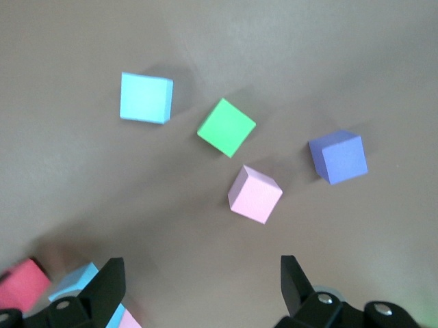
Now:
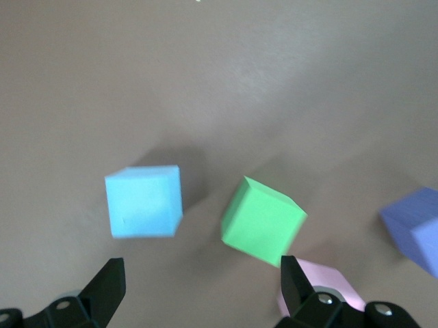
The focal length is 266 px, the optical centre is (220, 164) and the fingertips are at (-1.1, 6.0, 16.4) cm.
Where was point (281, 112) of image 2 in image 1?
[255, 55]
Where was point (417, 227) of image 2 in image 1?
[325, 147]
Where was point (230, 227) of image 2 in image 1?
[204, 125]
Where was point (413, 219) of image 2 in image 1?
[326, 144]
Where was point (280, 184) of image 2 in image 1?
[244, 108]
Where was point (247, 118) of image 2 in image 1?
[230, 55]
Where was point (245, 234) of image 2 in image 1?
[213, 132]
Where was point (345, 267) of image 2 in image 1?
[279, 178]
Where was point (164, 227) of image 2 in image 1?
[157, 118]
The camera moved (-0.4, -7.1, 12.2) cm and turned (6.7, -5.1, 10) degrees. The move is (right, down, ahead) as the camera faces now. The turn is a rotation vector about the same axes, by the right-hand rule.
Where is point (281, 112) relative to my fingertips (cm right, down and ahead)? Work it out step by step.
In image 1: (255, 55)
Lens distortion: small
Corrected for the turn = (255, 55) rotated by (-6.7, 5.1, -10) degrees = (261, 82)
Shift in y = 82 − 112 = -30 px
Pixels from centre = 82 − 164 = -82 px
Depth = (focal length × move down − pixels from centre × move ahead) ÷ shift = (266 × (-7.1) − (-82) × 12.2) ÷ (-30) = (-1888.6 − (-1000.4)) ÷ (-30) = -888.2 ÷ (-30) = 29.6 cm
Right of the camera = (x − centre x) × depth ÷ focal length = (281 − 220) × 29.6 ÷ 266 = 6.8 cm
Down from the camera = (y − centre y) × depth ÷ focal length = (112 − 164) × 29.6 ÷ 266 = -5.8 cm
From the fingertips = (right, down, depth) − fingertips = (6.8, -5.8, 29.6) − (-1.1, 6.0, 16.4) = (7.9, -11.8, 13.2) cm
Is that point where the fingertips would close? no
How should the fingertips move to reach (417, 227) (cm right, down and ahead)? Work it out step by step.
In image 1: (325, 147)
Lens distortion: small
Corrected for the turn = (325, 147) rotated by (-6.7, 5.1, -10) degrees = (351, 157)
Shift in y = 157 − 227 = -70 px
Pixels from centre = 157 − 164 = -7 px
Depth = (focal length × move down − pixels from centre × move ahead) ÷ shift = (266 × (-7.1) − (-7) × 12.2) ÷ (-70) = (-1888.6 − (-85.4)) ÷ (-70) = -1803.2 ÷ (-70) = 25.8 cm
Right of the camera ≈ 19.4 cm
Down from the camera ≈ 6.2 cm
From the fingertips = (right, down, depth) − fingertips = (19.4, 6.2, 25.8) − (-1.1, 6.0, 16.4) = (20.5, 0.2, 9.4) cm
Is that point where the fingertips would close? no
